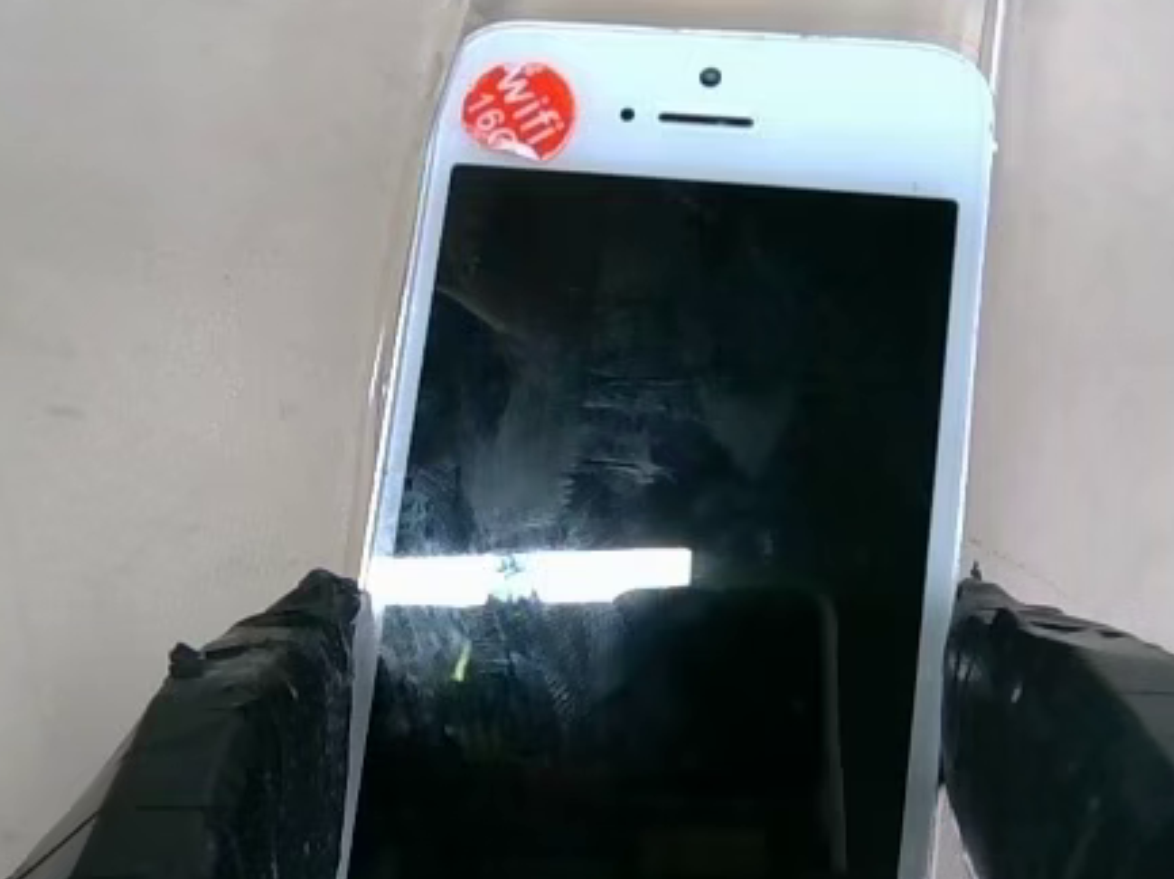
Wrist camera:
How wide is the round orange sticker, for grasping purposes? Roughly 0.4 inches.
